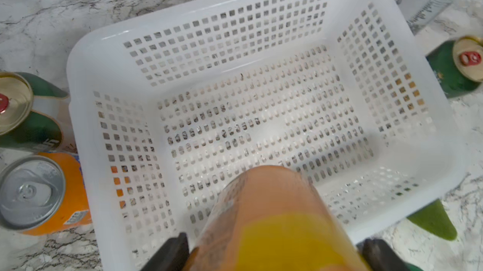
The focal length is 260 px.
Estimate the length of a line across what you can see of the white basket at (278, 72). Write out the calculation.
Actual size ≈ 35.6 cm
Edges: (82, 167), (436, 80)
Size in the image = √((436 - 82)² + (167 - 80)²) = 365 px
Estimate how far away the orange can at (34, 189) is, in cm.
19.5
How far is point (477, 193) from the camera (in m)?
0.368
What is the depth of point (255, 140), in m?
0.345
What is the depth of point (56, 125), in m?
0.239
